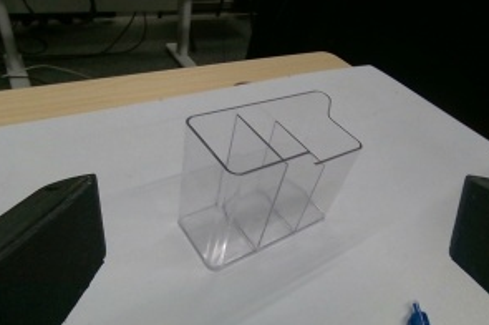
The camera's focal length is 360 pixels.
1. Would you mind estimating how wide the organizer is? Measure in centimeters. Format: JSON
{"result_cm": 14.5}
